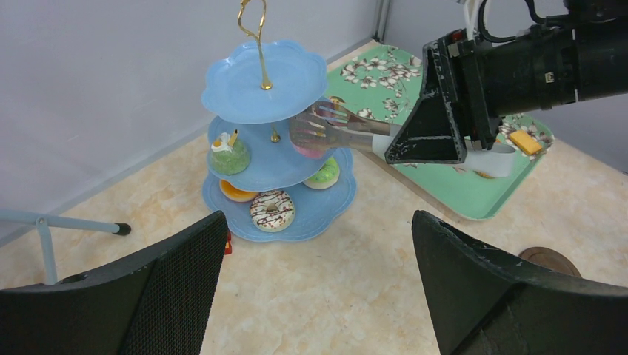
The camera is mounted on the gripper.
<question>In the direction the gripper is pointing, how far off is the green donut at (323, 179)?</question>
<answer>around 0.260 m</answer>
